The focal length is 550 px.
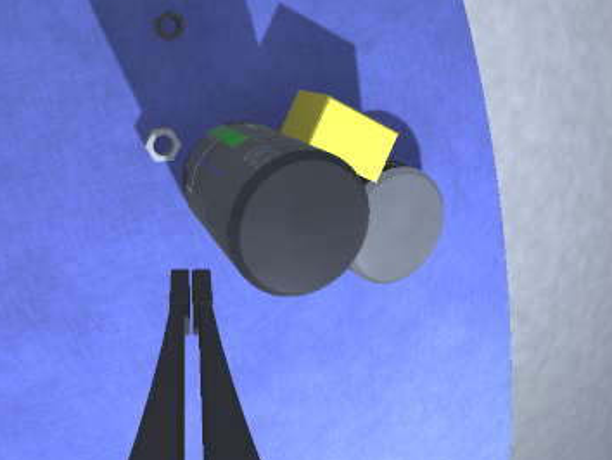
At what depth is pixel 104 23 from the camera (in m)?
0.286

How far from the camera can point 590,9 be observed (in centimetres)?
144.5

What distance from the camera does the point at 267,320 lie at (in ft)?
1.305

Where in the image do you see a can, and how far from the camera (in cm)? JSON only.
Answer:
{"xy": [277, 206], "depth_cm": 24.8}

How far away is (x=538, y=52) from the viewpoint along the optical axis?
54.62 inches

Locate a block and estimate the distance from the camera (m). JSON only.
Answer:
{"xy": [339, 132], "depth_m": 0.322}

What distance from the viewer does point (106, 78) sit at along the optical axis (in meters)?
0.297

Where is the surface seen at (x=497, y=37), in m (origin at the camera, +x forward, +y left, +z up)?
(1.307, -0.514, 0.475)

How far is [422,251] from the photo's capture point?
39.3 cm

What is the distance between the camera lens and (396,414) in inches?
19.38

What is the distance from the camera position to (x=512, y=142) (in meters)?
1.431

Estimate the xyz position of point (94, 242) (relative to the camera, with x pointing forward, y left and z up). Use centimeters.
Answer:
(32.6, 13.2, -1.1)

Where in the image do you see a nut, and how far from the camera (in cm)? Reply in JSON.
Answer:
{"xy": [170, 151], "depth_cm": 32.1}
